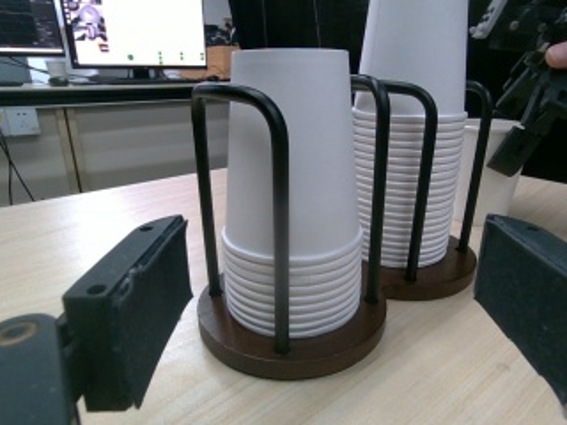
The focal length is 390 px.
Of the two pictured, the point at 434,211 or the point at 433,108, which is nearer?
the point at 433,108

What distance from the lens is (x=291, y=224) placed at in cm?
17.2

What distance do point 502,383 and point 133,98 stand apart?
1499mm

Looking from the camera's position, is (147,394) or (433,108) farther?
(433,108)

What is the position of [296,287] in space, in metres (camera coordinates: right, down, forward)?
(0.006, 0.035, 0.179)

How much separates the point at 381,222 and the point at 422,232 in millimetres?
41

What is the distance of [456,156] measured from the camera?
0.774 ft

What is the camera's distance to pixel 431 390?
6.75 inches

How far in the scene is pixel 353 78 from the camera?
198mm

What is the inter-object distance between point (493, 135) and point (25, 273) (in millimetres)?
393

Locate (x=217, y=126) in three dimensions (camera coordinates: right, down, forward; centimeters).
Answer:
(-29.9, -38.9, 174.9)

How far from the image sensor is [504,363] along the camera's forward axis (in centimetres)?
18.6

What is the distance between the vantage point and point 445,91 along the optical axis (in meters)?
0.220

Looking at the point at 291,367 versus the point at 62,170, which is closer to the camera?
the point at 291,367

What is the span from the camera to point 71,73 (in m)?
1.699

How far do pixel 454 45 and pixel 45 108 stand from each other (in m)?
1.482

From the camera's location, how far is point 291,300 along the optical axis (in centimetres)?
18.1

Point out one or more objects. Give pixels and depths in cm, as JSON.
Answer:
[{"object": "holder", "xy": [291, 340], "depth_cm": 18.7}]
